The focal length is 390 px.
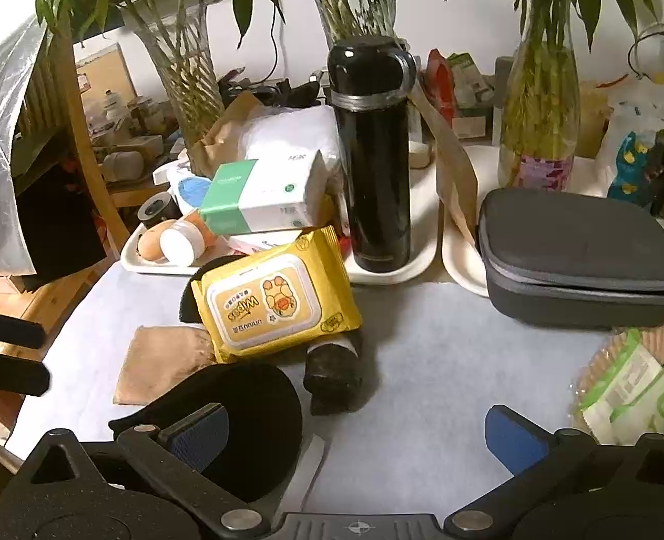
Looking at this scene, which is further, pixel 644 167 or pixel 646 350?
pixel 644 167

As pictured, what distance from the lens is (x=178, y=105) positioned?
0.51 meters

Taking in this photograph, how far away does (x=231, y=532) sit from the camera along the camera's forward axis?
0.167 ft

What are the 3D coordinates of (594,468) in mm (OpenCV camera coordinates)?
(58, 42, 65)

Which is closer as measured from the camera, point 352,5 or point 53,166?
point 352,5

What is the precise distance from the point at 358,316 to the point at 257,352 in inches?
3.63

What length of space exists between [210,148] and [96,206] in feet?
1.28

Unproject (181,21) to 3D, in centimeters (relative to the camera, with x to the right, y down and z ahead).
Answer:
(-20.1, -33.1, 41.9)

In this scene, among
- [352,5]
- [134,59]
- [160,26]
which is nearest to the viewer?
[352,5]

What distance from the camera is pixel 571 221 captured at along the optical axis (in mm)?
327

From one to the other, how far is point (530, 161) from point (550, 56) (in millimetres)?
138

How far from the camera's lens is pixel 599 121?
514 mm

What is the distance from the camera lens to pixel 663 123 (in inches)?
13.02

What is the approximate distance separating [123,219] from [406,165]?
752 mm

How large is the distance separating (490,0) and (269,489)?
3.205 feet

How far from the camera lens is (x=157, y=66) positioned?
1.553ft

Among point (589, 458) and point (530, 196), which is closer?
point (589, 458)

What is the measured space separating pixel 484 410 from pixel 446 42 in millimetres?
830

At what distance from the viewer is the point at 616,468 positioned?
0.202 feet

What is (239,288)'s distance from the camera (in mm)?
322

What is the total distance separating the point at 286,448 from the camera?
281 millimetres

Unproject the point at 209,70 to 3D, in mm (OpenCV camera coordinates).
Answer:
(-178, -289, 499)

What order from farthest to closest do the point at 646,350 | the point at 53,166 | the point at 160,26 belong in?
the point at 53,166 → the point at 160,26 → the point at 646,350
